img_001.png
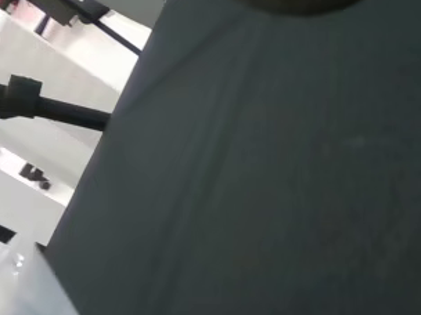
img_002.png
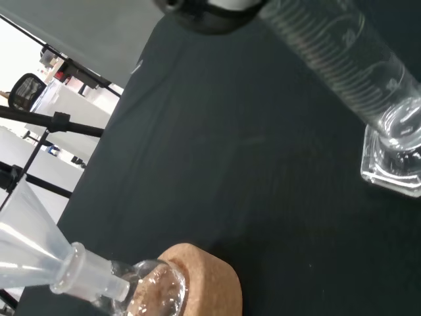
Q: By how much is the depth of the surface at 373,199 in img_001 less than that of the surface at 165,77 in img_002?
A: 30.3 cm
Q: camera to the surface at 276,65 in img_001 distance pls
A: roughly 50.8 cm
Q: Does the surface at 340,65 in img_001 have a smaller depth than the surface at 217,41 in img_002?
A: yes
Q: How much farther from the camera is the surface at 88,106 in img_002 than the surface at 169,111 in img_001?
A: 217.5 cm
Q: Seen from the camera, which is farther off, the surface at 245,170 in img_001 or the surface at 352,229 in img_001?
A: the surface at 245,170 in img_001
